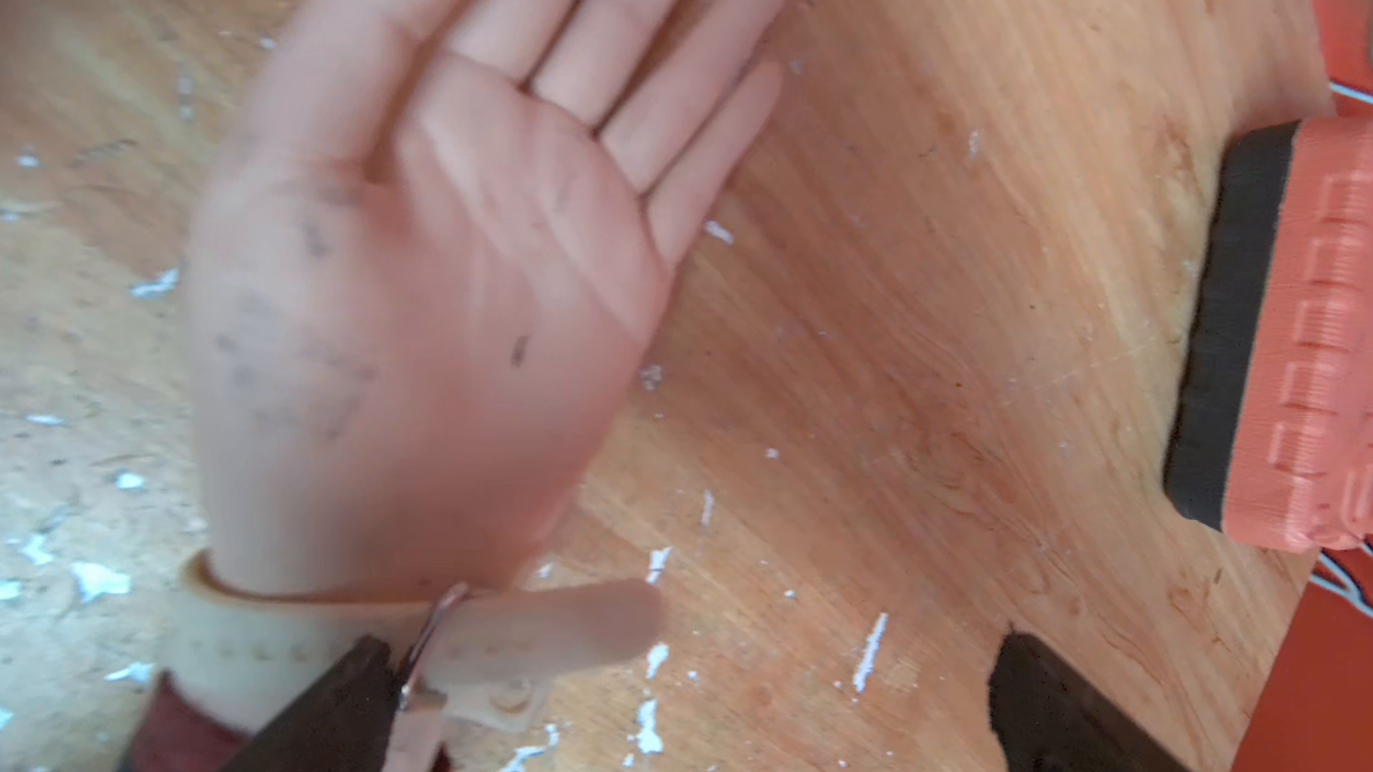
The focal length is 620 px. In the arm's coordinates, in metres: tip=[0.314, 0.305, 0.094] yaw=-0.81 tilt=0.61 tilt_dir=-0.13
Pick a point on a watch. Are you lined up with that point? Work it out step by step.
Watch: at (268, 635)
Where the gripper would land if lowered straight down: (561, 497)
Offset right in the image ≈ -0.059 m
Offset up in the image ≈ 0.003 m
Image right, in the arm's axes = (cos(yaw), sin(yaw)) = (cos(-0.81), sin(-0.81)) = (0.689, -0.724)
Image up, in the arm's axes = (-sin(yaw), cos(yaw)) = (0.724, 0.689)
Move = offset right × image right + offset up × image up = -0.059 × (0.689, -0.724) + 0.003 × (0.724, 0.689) = (-0.038, 0.045) m
Goal = tip + move = (0.314, 0.305) + (-0.038, 0.045) = (0.276, 0.350) m
Length of the move = √((-0.038)² + 0.045²) = 0.059 m
Lined up (within 0.02 m)? 0.059 ≥ 0.02, so no
